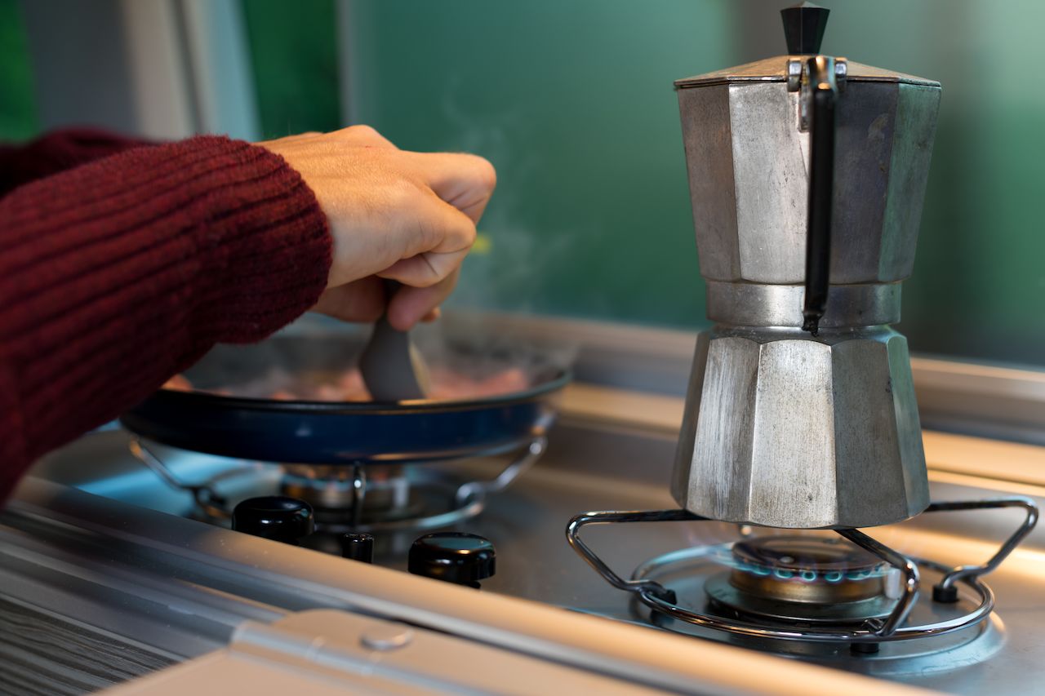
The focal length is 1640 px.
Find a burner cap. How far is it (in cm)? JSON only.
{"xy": [803, 580], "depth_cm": 70.4}
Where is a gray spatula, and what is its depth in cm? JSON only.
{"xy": [393, 361], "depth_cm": 82.8}
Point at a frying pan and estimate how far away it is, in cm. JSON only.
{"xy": [343, 418], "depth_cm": 77.3}
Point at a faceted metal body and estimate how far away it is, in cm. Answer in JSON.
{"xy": [756, 270], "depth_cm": 68.8}
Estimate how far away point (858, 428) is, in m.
0.681
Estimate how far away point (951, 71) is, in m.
0.895
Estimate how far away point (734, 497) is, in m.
0.690
